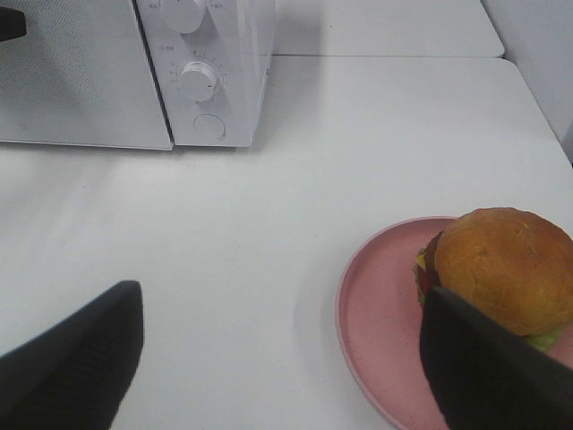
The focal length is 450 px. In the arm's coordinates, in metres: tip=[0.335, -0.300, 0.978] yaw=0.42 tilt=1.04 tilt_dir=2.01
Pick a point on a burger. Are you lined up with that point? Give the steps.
Burger: at (497, 270)
Going straight down, the gripper lands: below the image
Error right in the image ≈ 0.140 m
Error up in the image ≈ 0.097 m
Image right, in the arm's axes = (cos(yaw), sin(yaw)) = (cos(0.42), sin(0.42)) = (0.913, 0.408)
Image up, in the arm's axes = (-sin(yaw), cos(yaw)) = (-0.408, 0.913)
Move = error right × image right + error up × image up = 0.140 × (0.913, 0.408) + 0.097 × (-0.408, 0.913) = (0.088, 0.146) m
New position = tip + move = (0.335, -0.300) + (0.088, 0.146) = (0.423, -0.154) m
Length of the move = √(0.088² + 0.146²) = 0.170 m
Lined up (within 0.02 m)? 0.170 ≥ 0.02, so no
